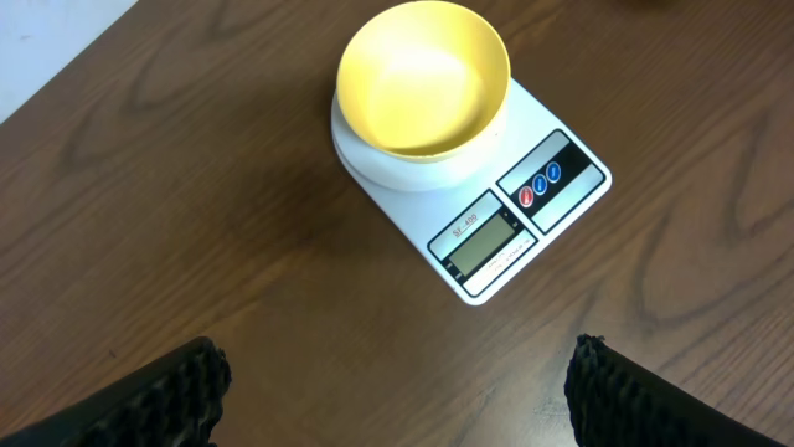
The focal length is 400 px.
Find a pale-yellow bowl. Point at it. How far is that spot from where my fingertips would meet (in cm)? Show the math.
Where the fingertips would meet: pixel (396, 366), depth ≈ 9.5 cm
Pale-yellow bowl: pixel (423, 80), depth ≈ 31.8 cm
Ahead = object depth − fingertip depth = 31.8 − 9.5 = 22.3 cm
Right of the fingertips ≈ 1.9 cm
Down from the fingertips ≈ -14.7 cm
Straight-line distance = √(ahead² + right² + down²) = √(22.3² + 1.9² + (-14.7)²) = 26.8 cm
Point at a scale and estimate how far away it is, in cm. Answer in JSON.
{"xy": [480, 206], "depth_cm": 31.4}
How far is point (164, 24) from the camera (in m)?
0.426
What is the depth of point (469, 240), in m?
0.312
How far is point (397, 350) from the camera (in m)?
0.321
